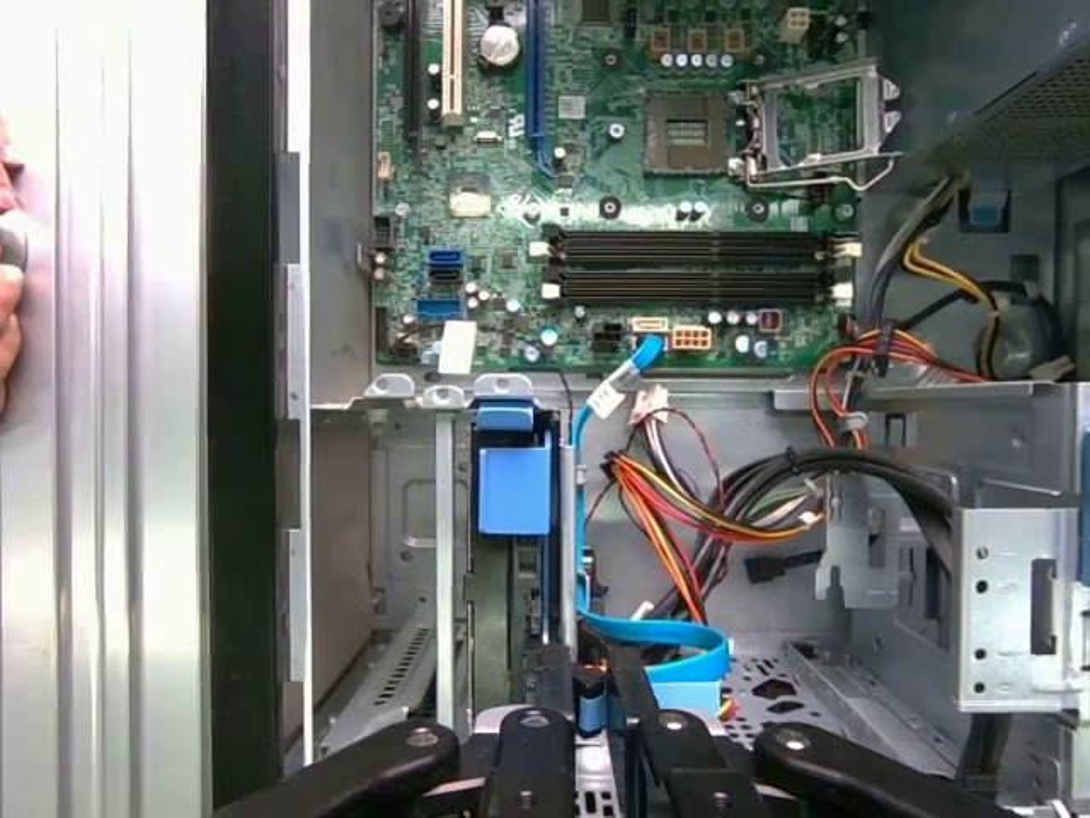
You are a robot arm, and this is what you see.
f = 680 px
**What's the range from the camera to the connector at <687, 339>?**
13.1 inches

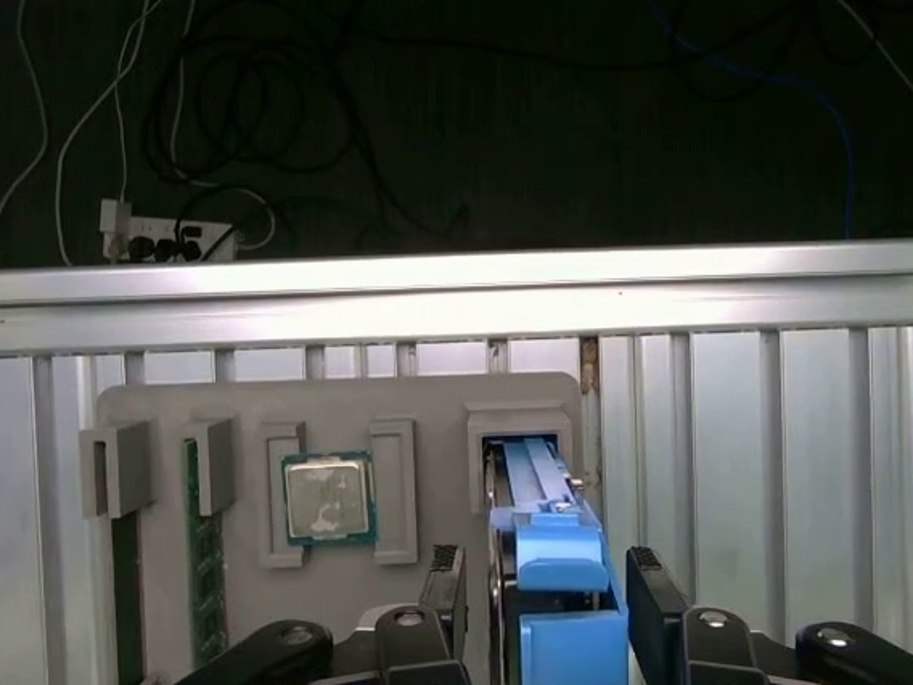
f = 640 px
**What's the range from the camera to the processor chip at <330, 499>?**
10.1 inches

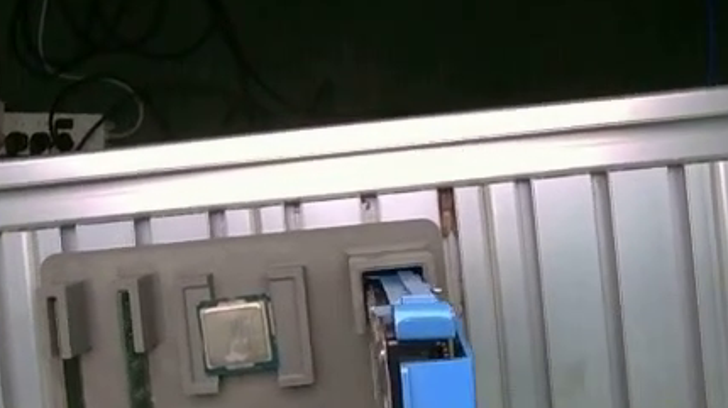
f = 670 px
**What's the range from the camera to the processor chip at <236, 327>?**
12.9 inches

